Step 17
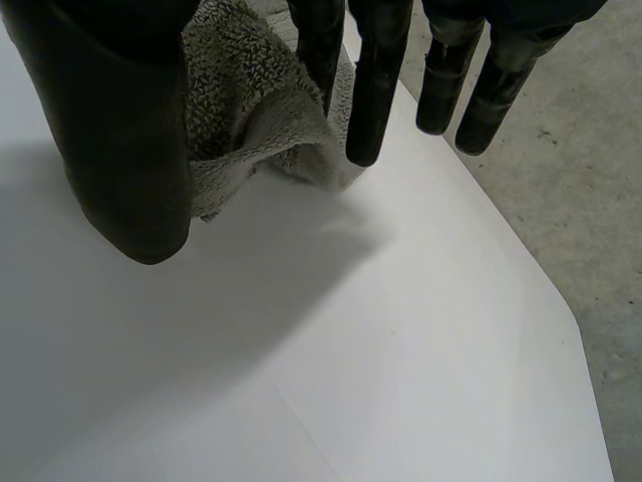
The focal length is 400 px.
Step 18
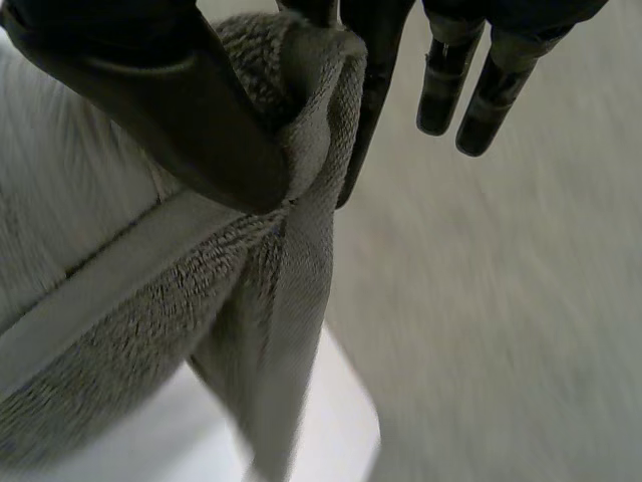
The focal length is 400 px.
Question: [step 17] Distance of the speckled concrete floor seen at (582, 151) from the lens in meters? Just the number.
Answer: 0.520

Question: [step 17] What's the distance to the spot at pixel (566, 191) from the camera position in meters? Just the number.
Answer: 0.539

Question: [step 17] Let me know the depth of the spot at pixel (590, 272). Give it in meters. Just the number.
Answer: 0.550

